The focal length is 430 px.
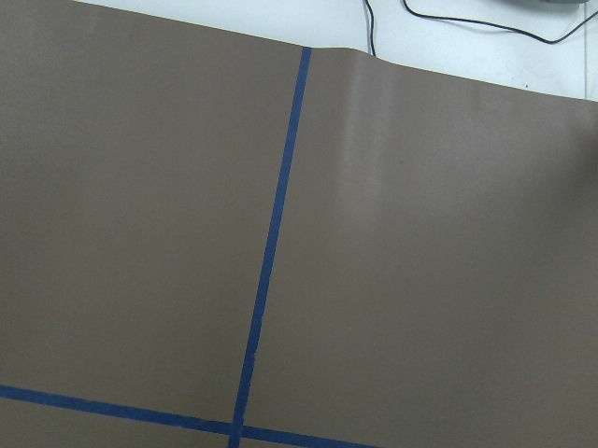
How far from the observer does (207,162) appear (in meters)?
0.444

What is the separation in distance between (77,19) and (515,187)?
50.7 centimetres

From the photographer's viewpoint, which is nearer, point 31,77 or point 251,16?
point 31,77

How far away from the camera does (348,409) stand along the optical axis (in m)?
0.400

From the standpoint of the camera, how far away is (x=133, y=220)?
1.390ft

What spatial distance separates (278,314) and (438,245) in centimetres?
17.7

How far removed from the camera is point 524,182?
0.468 meters

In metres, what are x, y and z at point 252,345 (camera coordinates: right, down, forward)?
(-0.044, 0.111, 0.406)

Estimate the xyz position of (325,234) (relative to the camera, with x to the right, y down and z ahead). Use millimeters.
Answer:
(26, 8, 437)

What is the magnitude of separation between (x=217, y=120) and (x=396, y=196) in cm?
20.3

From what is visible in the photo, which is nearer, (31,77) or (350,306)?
(350,306)

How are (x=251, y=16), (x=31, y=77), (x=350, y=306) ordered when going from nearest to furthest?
(x=350, y=306) < (x=31, y=77) < (x=251, y=16)

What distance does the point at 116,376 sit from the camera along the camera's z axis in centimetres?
39.0

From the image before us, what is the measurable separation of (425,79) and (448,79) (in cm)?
2.7

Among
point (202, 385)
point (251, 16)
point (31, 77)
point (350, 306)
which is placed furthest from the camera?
point (251, 16)

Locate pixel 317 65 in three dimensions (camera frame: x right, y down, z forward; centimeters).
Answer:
(2.0, -17.8, 48.0)

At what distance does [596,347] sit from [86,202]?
1.726 feet

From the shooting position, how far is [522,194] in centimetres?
46.5

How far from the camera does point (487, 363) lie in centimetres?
42.0

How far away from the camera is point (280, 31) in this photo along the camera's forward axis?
60.7 cm

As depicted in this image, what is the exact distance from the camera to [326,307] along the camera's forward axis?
1.378 feet

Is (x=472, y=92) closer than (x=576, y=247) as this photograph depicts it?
No

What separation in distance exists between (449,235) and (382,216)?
0.072 meters
